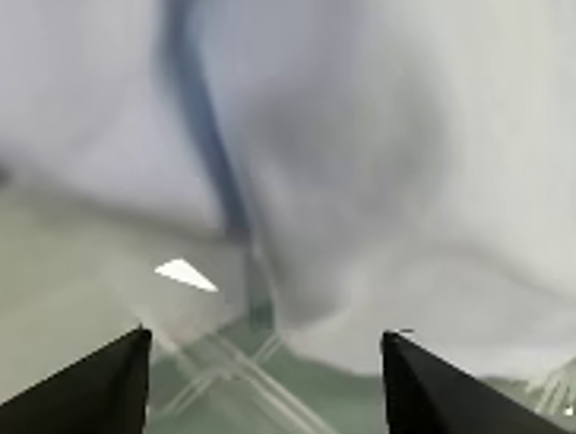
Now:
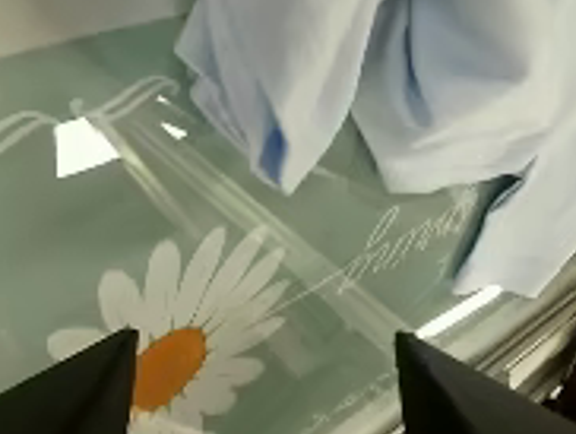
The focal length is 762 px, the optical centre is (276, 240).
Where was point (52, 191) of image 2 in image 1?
out of view
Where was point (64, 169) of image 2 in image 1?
out of view
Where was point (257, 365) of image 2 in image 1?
out of view
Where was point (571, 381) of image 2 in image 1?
out of view
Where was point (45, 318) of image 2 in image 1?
out of view
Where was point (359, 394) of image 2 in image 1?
out of view
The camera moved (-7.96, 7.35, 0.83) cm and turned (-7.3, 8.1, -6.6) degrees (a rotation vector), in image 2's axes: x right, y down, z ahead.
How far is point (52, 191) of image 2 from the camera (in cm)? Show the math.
In image 1: out of view, so can't triangulate
Depth by eye ≈ 20.3 cm
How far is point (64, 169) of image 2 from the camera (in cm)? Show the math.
In image 1: out of view, so can't triangulate
Depth by eye ≈ 20.3 cm
